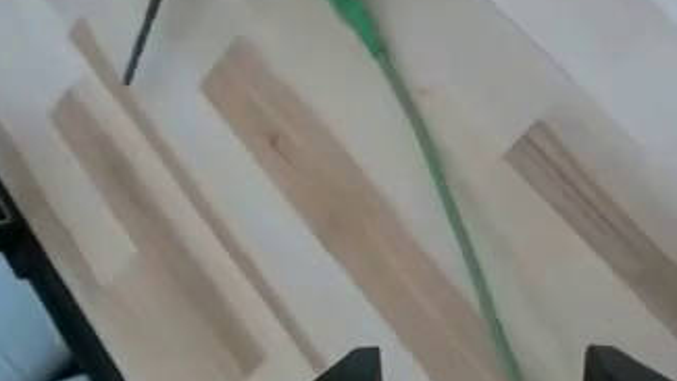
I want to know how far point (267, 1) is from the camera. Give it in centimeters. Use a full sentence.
The scene depth at point (267, 1) is 36.6 centimetres.
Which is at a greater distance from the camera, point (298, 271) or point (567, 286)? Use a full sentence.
In terms of distance to the camera, between point (298, 271) and point (567, 286) the larger belongs to point (298, 271).
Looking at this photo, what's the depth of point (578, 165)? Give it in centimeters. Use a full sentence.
The camera sees point (578, 165) at a depth of 27.3 centimetres.
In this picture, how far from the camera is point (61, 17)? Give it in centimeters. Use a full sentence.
Point (61, 17) has a depth from the camera of 44.6 centimetres.
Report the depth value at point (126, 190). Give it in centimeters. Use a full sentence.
Judging by eye, point (126, 190) is 40.1 centimetres from the camera.
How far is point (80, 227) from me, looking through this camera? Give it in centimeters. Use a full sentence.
Judging by eye, point (80, 227) is 41.6 centimetres from the camera.
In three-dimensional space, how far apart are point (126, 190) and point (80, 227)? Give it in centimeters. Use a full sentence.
Point (126, 190) and point (80, 227) are 4.1 centimetres apart.
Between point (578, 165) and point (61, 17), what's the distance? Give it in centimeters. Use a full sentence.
The straight-line distance between point (578, 165) and point (61, 17) is 33.0 centimetres.
